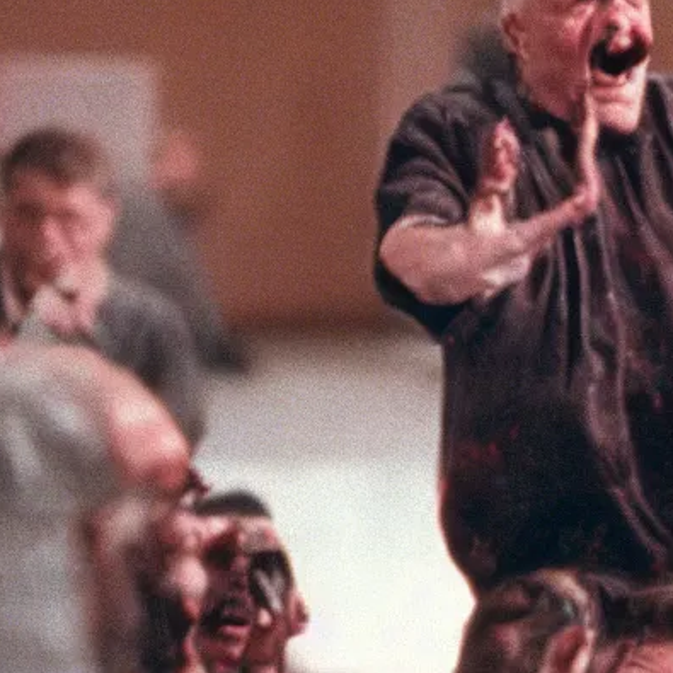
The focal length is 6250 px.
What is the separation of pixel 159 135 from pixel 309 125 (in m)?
1.88

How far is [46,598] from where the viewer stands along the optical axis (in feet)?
13.1

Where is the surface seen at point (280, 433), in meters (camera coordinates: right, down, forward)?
(-0.20, 0.34, 22.04)

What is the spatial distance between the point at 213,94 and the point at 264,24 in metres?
0.48

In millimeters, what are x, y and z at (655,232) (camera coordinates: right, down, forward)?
(351, -115, 6889)

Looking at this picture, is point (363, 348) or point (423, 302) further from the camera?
point (363, 348)

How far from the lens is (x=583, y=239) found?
6.87 m

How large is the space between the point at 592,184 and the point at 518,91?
1.03 ft

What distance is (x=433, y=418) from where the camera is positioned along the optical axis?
2373 centimetres

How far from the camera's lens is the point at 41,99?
30602 millimetres

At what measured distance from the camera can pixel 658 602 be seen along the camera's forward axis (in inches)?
234

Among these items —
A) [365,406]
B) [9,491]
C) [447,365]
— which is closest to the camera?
[9,491]

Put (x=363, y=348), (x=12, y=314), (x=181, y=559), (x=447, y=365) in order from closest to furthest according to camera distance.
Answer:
(x=181, y=559) < (x=447, y=365) < (x=12, y=314) < (x=363, y=348)

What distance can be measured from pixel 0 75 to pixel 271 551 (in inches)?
952

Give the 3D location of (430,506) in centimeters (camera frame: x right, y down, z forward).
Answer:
(27, 49, 1805)

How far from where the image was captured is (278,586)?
654 centimetres

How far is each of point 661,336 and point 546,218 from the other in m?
0.39

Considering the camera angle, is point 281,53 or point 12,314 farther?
point 281,53

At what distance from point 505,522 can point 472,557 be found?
0.14 meters

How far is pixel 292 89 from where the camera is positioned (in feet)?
108

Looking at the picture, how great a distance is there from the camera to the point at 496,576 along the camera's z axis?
7.14 metres

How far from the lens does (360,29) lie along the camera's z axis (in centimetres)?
3295
